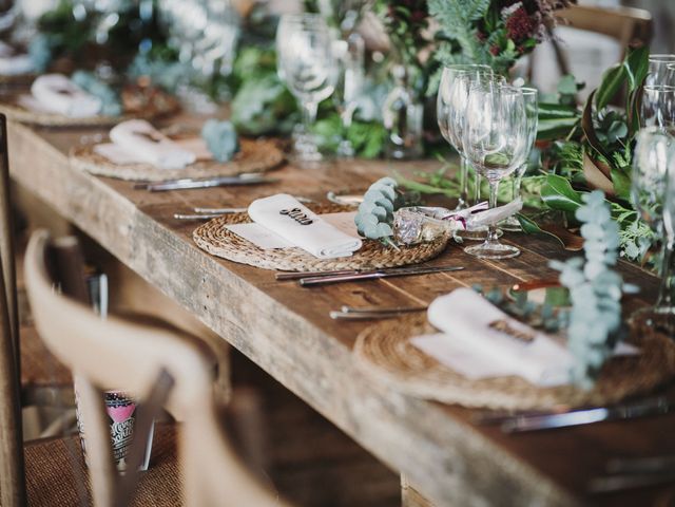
Let me know the depth of the eucalyptus sprig at x=594, y=289.
Answer: roughly 1.56 meters
I'm about to grab the eucalyptus sprig at x=594, y=289. How wide is it?
Answer: roughly 0.07 meters
Looking at the picture, what's the actual width of the stemmed wine glass at x=494, y=148?
Answer: roughly 0.08 meters
How long is the wine glass at x=652, y=208 from one end to the other?
Answer: roughly 0.22 meters
What's the biggest dimension of the round woven placemat at x=300, y=257?
Answer: roughly 0.30 meters
Can you tell how far the wine glass at x=652, y=208 is from the camera?
Answer: roughly 1.68 meters
Can you estimate how long the stemmed wine glass at x=494, y=148 is?
Answer: roughly 0.22 meters
